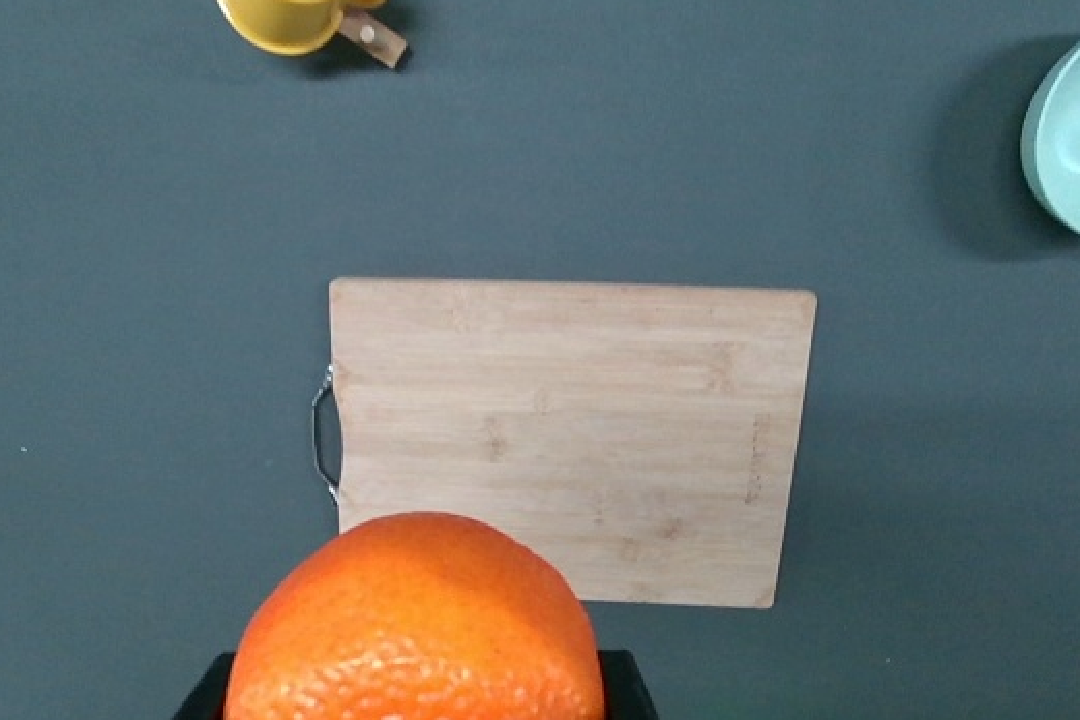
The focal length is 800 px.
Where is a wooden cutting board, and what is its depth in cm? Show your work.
Pixel: (611, 423)
Opposite edges: (343, 433), (796, 449)
Size in the image = sqrt((796 - 343)^2 + (449 - 433)^2) = 453 px
Physical size ≈ 32.4 cm
Depth = focal length * physical size / size in the image = 800 * 32.4 / 453 = 57.2 cm
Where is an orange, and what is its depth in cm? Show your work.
Pixel: (414, 712)
Opposite edges: (226, 708), (603, 708)
Size in the image = 603 - 226 = 377 px
Physical size ≈ 6.2 cm
Depth = focal length * physical size / size in the image = 800 * 6.2 / 377 = 13.2 cm
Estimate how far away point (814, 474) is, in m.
0.579
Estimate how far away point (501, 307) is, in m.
0.550
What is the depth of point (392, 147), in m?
0.538
